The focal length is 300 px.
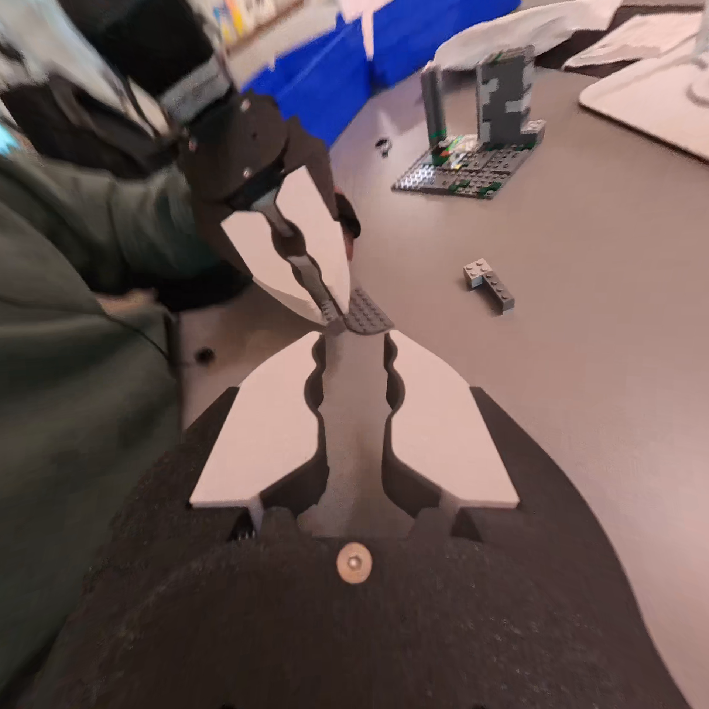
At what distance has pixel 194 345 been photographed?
0.340m

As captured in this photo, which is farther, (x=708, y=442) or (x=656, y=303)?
(x=656, y=303)

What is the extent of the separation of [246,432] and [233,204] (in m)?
0.169

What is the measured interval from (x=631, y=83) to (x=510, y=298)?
0.297 m

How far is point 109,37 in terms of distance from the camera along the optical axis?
4.53 inches

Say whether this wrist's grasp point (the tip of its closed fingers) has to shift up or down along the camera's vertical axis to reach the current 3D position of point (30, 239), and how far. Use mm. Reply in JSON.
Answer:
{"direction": "up", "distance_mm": 86}

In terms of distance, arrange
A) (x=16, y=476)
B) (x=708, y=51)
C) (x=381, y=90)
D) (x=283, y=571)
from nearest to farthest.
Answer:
1. (x=283, y=571)
2. (x=16, y=476)
3. (x=708, y=51)
4. (x=381, y=90)

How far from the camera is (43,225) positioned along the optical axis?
0.289 metres

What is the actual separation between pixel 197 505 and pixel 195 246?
32.4cm

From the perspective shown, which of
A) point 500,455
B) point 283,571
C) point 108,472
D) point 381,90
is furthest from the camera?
point 381,90

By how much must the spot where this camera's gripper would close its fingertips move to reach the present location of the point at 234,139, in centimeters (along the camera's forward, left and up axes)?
(4.0, 7.4, 12.5)

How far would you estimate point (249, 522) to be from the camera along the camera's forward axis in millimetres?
63

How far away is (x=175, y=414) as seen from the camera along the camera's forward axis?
26.5cm

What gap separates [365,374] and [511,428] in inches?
6.06

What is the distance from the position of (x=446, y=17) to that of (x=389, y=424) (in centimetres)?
73.5

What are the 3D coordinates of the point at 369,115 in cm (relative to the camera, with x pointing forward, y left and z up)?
(51.6, -2.5, 41.5)

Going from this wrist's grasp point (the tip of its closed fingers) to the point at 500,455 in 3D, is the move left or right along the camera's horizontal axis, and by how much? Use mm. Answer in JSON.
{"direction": "right", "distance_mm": 35}

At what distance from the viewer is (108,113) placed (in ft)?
3.877

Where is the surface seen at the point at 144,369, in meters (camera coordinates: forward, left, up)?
(0.253, 0.179, -0.013)

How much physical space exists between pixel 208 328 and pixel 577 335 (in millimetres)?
351

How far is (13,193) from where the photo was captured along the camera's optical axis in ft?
0.890

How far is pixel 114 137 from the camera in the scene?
1.139 metres

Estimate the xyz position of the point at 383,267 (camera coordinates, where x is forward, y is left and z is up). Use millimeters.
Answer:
(288, -28, 85)

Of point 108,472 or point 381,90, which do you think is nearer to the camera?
point 108,472

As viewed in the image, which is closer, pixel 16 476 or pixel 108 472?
pixel 16 476

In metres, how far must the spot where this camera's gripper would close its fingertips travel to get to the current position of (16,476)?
0.201

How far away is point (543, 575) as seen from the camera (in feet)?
0.169
